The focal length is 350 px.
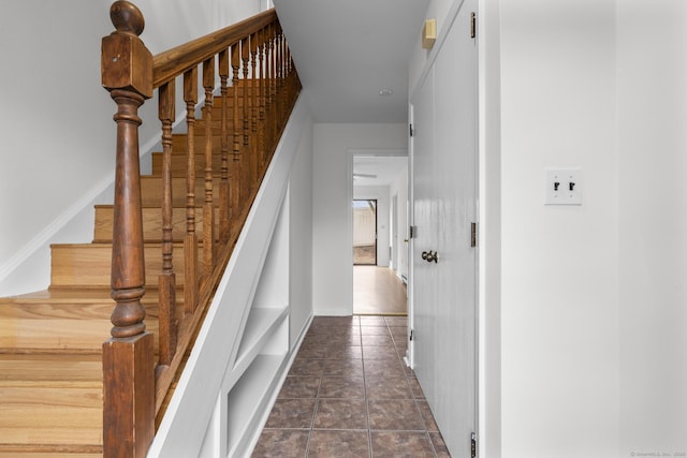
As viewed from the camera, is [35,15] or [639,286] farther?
[35,15]

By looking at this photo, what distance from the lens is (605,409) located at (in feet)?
3.61

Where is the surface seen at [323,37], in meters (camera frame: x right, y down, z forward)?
(-0.14, -1.33, 2.44)

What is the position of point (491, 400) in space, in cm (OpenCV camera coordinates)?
(50, 59, 120)

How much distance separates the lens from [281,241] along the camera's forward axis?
8.76 feet

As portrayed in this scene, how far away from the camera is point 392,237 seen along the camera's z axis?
10180 mm

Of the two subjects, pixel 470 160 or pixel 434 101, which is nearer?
pixel 470 160

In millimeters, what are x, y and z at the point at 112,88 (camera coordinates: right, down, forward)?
(-520, -316, 789)

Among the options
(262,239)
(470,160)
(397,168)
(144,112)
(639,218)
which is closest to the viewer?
(639,218)

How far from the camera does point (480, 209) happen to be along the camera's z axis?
1.25 metres

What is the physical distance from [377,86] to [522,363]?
8.95 feet

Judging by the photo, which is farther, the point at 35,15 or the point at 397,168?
the point at 397,168

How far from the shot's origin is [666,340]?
0.95m

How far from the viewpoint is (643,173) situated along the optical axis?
1008 mm

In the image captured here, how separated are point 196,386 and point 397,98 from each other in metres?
3.17

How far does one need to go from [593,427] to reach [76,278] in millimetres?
1987

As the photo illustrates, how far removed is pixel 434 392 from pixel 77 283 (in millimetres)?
1809

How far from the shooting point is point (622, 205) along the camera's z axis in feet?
3.53

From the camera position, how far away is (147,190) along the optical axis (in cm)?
185

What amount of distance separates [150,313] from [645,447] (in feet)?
5.17

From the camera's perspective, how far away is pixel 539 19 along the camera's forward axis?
1098mm

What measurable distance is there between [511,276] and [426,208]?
1.09 m

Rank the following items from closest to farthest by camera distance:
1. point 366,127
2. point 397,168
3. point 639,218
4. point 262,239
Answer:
point 639,218, point 262,239, point 366,127, point 397,168
